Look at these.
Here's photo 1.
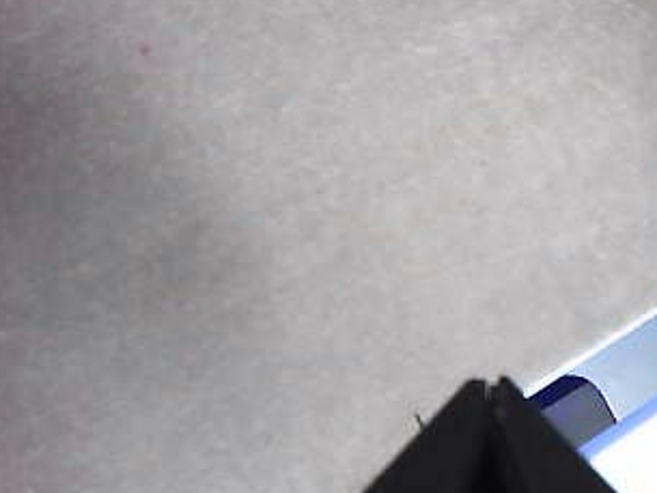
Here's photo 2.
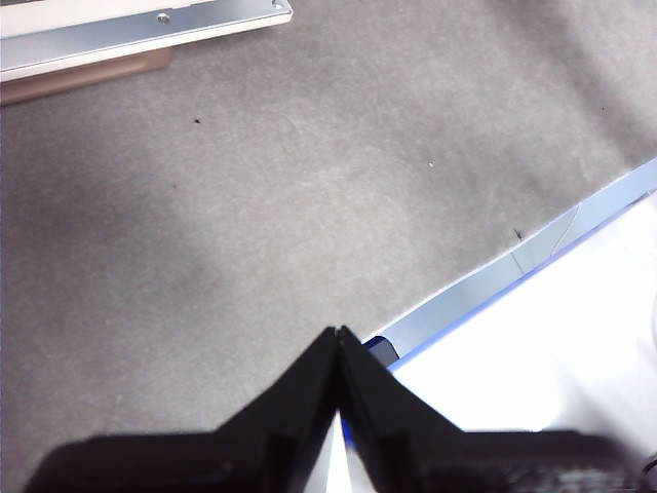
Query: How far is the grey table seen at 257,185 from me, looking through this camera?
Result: 31.9 cm
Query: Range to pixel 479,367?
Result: 35.1 cm
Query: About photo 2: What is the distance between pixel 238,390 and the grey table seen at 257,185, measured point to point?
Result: 13.4 cm
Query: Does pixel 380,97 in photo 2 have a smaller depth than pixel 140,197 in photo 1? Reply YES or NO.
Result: NO
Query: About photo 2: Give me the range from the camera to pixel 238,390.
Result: 28.0 cm
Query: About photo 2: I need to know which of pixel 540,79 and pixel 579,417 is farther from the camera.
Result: pixel 540,79
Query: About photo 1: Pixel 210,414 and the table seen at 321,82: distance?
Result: 10.8 cm
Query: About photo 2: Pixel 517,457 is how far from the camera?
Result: 5.3 cm
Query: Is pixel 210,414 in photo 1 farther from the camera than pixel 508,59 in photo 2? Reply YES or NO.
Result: NO
